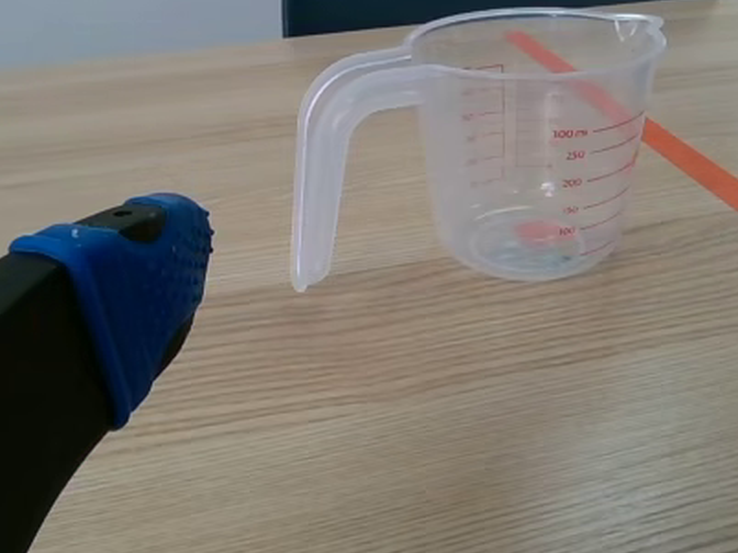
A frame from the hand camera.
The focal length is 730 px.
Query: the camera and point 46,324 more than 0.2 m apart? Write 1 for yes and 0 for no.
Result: 0
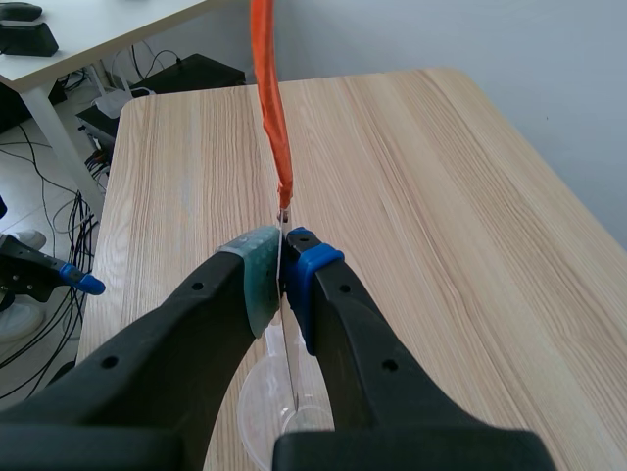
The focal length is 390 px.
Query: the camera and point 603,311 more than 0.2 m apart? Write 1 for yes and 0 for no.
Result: 1
